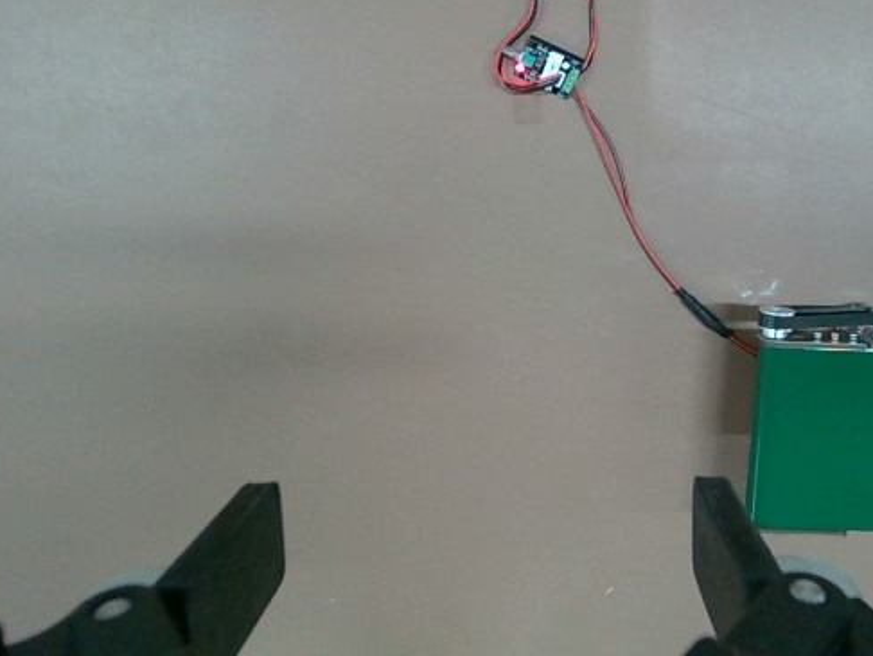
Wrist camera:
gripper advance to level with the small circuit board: 16.3 inches.
